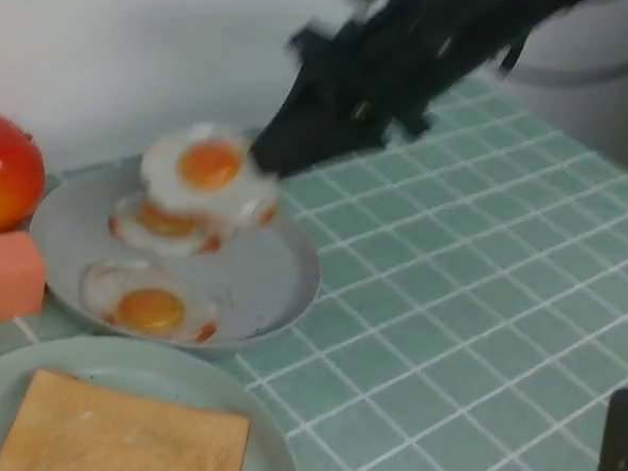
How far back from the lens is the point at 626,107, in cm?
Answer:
137 cm
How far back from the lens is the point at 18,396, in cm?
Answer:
49 cm
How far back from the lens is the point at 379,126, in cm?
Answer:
55 cm
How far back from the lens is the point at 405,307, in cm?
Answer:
67 cm
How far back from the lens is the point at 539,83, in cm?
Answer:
116 cm
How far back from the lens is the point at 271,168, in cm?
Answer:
57 cm
